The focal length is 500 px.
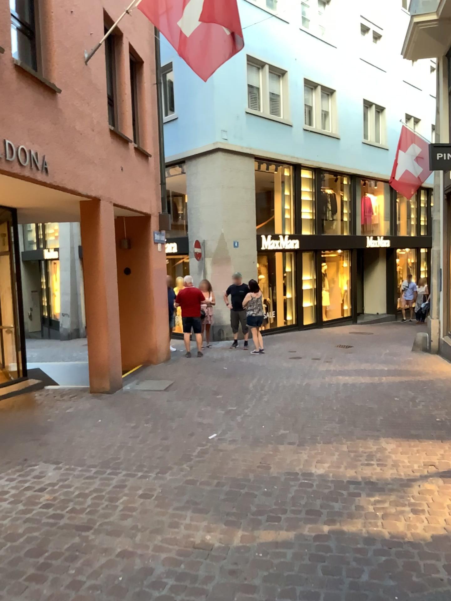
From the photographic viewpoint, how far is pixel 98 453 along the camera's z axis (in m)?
4.08

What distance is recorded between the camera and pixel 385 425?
484 centimetres

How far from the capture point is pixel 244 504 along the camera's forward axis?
3111mm

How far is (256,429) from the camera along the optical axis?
4.84m

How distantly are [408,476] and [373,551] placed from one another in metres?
1.15

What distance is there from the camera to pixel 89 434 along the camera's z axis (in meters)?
4.61

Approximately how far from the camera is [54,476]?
352 cm

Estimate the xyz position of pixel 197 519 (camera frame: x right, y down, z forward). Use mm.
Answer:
(-158, 1304, 2908)

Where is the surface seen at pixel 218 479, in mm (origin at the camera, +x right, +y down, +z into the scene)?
(-43, 1314, 3562)

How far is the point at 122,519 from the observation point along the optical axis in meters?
2.88

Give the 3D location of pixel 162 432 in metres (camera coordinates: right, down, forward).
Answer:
(-0.59, 1.31, 4.76)

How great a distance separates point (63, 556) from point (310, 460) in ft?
6.83

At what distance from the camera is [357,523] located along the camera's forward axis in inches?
111

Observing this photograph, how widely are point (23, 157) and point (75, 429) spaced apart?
8.49ft

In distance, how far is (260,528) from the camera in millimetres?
2793
